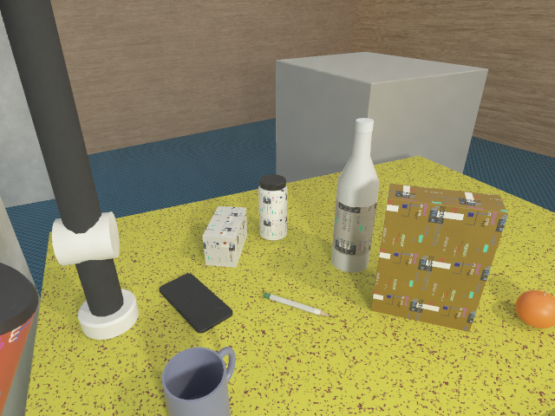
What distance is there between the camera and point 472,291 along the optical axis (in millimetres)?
606

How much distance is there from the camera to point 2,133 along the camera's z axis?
2.32m

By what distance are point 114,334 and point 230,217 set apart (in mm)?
329

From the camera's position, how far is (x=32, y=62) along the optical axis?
0.43 m

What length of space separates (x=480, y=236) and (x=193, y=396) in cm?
46.6

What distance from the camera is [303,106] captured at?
1.71 m

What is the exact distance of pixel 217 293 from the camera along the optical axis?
71.7 centimetres

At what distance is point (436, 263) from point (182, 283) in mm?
453

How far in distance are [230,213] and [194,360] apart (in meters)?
0.40

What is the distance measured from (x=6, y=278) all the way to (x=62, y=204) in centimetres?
33.2

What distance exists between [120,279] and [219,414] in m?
0.40

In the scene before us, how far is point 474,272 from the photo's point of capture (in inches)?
23.25

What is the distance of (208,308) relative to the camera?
670 millimetres

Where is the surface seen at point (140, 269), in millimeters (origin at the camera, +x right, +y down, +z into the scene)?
(-290, 131, 779)

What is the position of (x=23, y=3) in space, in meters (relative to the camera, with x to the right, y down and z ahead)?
(-0.289, -0.233, 0.410)

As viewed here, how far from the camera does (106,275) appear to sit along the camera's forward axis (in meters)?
0.58

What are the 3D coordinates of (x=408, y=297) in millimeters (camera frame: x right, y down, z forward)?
(215, 150, 646)

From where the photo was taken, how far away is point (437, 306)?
63.7 cm
